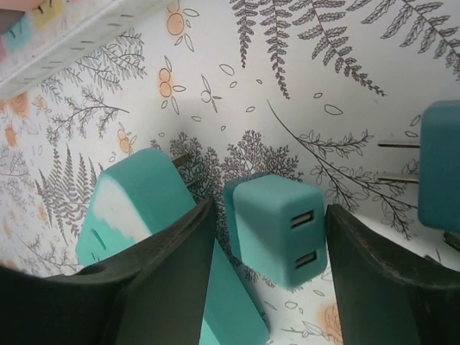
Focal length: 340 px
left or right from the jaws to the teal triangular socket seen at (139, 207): left
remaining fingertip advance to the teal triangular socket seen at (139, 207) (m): 0.007
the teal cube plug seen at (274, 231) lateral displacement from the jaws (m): 0.002 right
